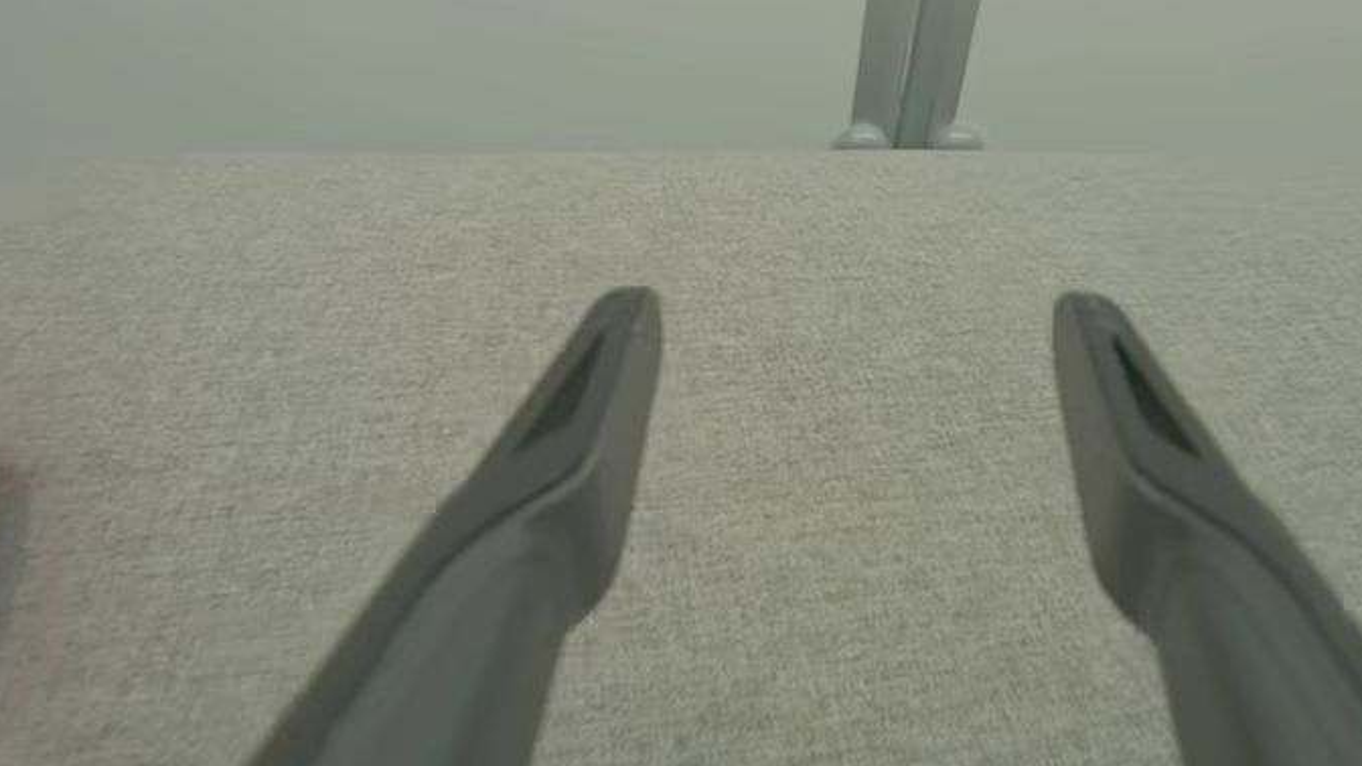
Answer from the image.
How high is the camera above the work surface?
0.146 metres.
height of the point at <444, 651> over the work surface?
0.086 metres.
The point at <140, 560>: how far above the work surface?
0.000 metres.
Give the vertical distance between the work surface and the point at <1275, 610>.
0.092 metres.
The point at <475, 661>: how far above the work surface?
0.085 metres.
